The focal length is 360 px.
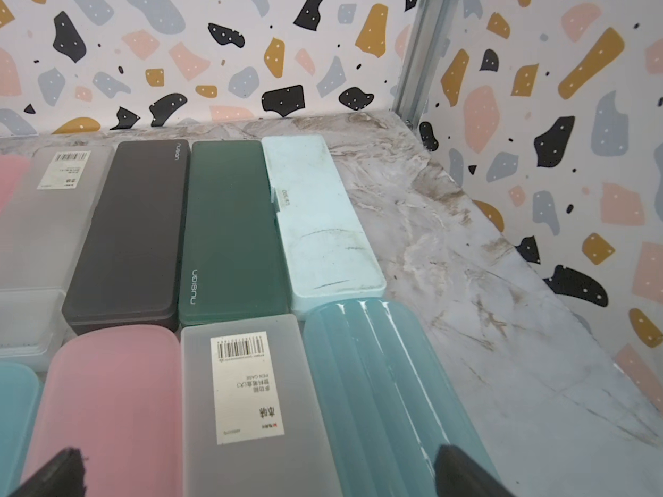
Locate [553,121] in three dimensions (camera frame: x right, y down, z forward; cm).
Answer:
(19.3, -10.6, 37.4)

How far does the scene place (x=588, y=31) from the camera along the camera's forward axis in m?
0.34

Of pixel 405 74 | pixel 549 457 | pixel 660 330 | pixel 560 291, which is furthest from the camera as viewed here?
pixel 405 74

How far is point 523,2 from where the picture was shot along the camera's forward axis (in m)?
0.39

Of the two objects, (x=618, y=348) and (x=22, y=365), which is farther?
(x=618, y=348)

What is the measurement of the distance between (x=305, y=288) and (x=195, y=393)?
9.1 cm

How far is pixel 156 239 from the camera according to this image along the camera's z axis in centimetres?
23.6

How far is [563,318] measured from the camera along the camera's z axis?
291mm

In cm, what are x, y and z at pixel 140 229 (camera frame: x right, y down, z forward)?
(-14.0, -1.3, 24.0)

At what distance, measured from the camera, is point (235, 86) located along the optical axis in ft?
1.47

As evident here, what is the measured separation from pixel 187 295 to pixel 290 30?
1.156 feet

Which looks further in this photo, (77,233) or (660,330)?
(660,330)

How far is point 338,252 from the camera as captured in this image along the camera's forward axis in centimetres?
25.8

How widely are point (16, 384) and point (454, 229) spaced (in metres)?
0.34

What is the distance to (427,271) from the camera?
0.30 metres

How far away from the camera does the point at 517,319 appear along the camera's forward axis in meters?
0.28

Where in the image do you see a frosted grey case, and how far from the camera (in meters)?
[254,443], 0.166 meters

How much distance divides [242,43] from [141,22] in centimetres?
11.3
